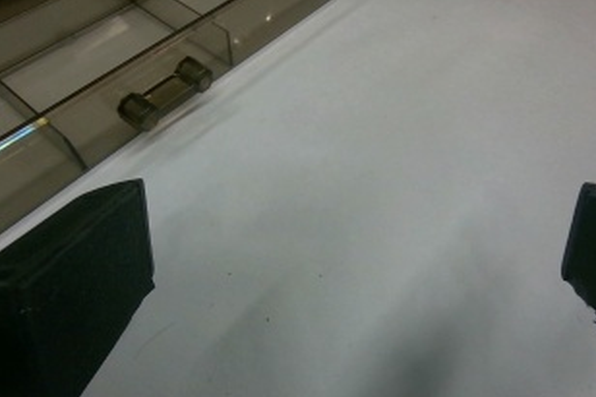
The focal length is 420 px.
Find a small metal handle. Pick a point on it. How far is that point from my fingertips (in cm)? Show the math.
Where the fingertips would meet: at (355, 204), depth: about 11.2 cm
Small metal handle: at (142, 107), depth: about 14.0 cm
Ahead = object depth - fingertip depth = 14.0 - 11.2 = 2.8 cm
Right of the fingertips: about -6.9 cm
Down from the fingertips: about -3.1 cm
Straight-line distance = sqrt(ahead^2 + right^2 + down^2) = sqrt(2.8^2 + (-6.9)^2 + (-3.1)^2) = 8.1 cm
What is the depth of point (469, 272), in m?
0.132
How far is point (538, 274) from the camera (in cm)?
13.3
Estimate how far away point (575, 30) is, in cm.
20.8
